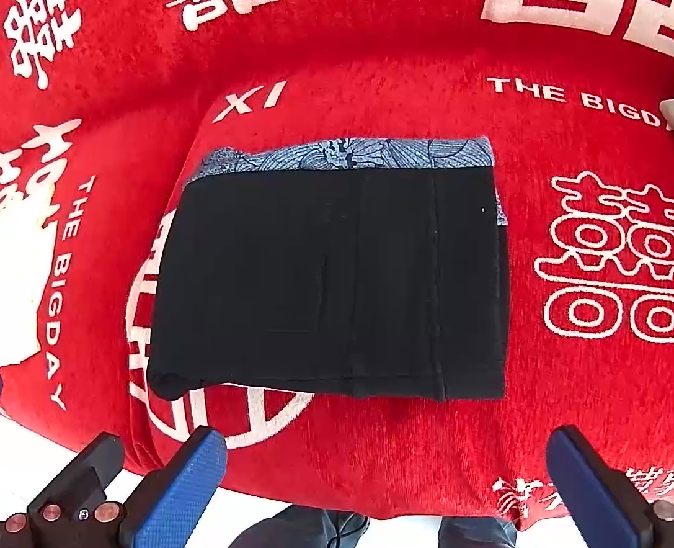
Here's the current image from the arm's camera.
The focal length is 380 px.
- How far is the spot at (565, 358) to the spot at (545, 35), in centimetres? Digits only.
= 35.8
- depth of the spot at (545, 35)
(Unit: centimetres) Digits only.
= 32.8
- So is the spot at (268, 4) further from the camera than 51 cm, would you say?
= No
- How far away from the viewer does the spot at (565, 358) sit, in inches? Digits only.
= 10.7
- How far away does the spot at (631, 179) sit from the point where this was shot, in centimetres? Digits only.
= 30.2
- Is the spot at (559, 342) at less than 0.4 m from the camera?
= Yes
